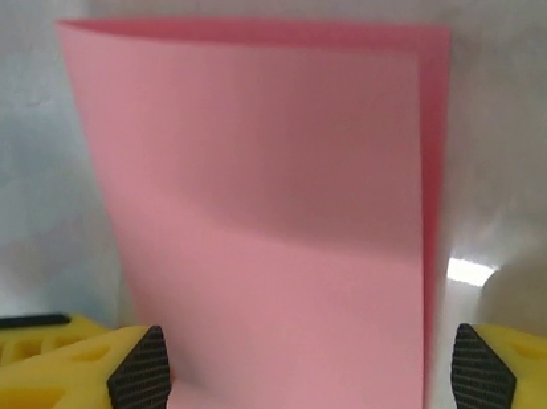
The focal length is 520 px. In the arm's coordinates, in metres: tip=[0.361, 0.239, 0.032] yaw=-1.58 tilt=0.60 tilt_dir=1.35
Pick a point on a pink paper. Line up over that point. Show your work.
Pink paper: at (268, 152)
Going straight down, the gripper lands at: (360, 297)
Error right in the picture ~ -0.021 m
Error up in the picture ~ 0.029 m
Picture right, in the arm's axes = (cos(yaw), sin(yaw)) = (cos(-1.58), sin(-1.58)) = (-0.009, -1.000)
Picture up, in the arm's axes = (-sin(yaw), cos(yaw)) = (1.000, -0.009)
Move = error right * picture right + error up * picture up = -0.021 * (-0.009, -1.000) + 0.029 * (1.000, -0.009) = (0.029, 0.021) m
Target = tip + move = (0.361, 0.239) + (0.029, 0.021) = (0.390, 0.260) m
Distance to move = sqrt(0.029**2 + 0.021**2) = 0.036 m
Lined up to begin with (within 0.02 m)? 0.036 >= 0.02, so no
